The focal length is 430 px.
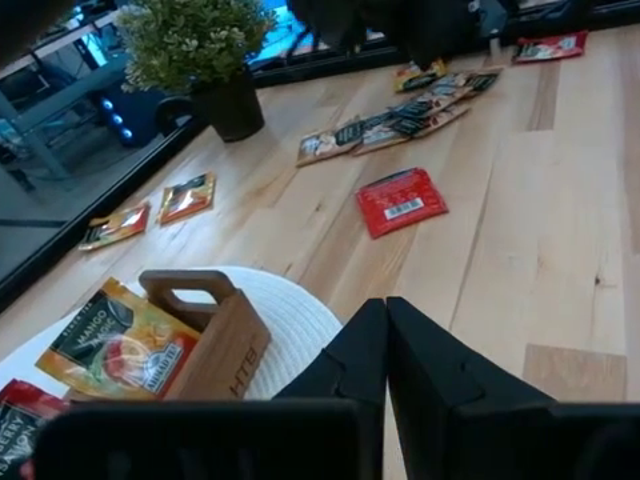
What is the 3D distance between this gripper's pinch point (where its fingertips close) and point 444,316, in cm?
16.3

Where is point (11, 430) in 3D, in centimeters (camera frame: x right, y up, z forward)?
(-14.9, -9.2, 21.7)

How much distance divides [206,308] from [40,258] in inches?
12.16

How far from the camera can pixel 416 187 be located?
364 mm

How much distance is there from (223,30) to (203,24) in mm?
21

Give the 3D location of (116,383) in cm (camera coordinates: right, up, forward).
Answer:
(-11.7, -8.3, 25.5)

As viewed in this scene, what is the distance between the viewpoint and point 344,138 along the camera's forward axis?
1.570 feet

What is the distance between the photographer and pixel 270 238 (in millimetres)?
391

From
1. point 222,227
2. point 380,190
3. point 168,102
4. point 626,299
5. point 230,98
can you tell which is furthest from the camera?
point 168,102

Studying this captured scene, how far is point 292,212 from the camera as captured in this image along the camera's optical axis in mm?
409

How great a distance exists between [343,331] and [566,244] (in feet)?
0.782

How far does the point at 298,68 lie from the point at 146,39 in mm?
269

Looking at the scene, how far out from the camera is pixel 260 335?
28.3 cm

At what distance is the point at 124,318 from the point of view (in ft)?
0.900

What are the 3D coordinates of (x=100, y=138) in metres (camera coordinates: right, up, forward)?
(-1.807, 0.843, 3.683)

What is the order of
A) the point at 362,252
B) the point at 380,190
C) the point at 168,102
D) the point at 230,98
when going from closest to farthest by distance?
the point at 362,252
the point at 380,190
the point at 230,98
the point at 168,102

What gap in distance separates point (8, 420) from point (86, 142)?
3.943 m

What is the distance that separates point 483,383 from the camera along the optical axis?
0.202ft

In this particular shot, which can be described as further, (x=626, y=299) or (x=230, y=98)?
(x=230, y=98)

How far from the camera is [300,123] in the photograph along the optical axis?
56.9cm

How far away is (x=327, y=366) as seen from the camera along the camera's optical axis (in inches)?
2.74

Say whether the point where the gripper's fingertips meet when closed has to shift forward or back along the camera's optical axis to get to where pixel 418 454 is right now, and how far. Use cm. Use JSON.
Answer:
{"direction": "back", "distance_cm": 3.4}

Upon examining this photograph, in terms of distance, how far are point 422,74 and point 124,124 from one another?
3329 millimetres

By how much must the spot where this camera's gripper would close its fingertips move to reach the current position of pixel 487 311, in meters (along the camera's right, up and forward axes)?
(0.082, -0.022, 0.142)

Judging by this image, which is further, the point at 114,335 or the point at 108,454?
the point at 114,335

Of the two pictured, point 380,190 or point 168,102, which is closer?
point 380,190

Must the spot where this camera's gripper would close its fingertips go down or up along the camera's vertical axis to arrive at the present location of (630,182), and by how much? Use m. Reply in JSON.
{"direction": "up", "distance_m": 0.061}
